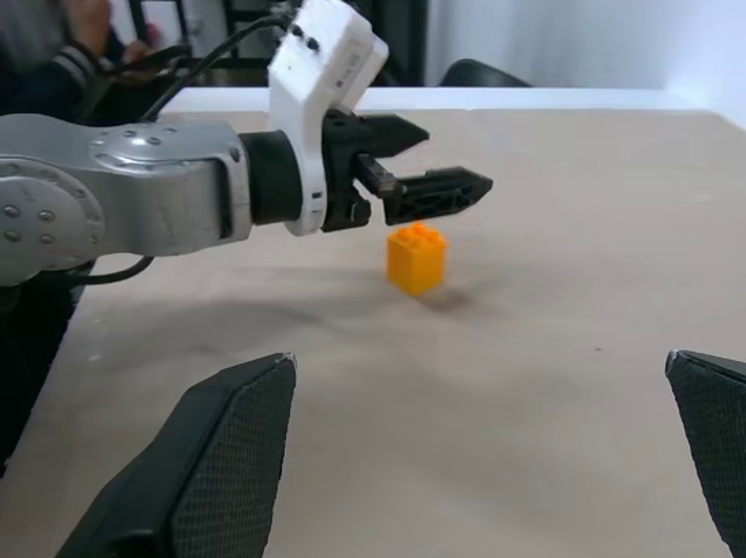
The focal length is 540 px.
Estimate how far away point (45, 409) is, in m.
0.279
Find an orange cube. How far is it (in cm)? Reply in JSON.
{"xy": [418, 255], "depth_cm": 35.9}
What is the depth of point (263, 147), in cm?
26.9
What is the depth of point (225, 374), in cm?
8.4
